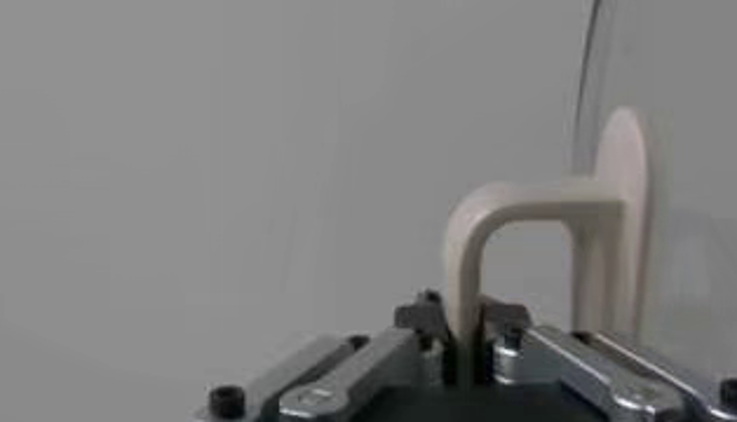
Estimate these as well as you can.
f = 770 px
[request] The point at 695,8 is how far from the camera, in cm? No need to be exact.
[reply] ~45 centimeters
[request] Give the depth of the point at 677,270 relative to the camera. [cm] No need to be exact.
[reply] ~48 centimeters
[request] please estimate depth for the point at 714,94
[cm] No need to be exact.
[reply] ~46 centimeters
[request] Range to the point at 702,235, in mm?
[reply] ~474 millimeters
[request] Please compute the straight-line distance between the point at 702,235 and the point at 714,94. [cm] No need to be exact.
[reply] ~9 centimeters
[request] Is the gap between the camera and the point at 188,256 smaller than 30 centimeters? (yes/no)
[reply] no
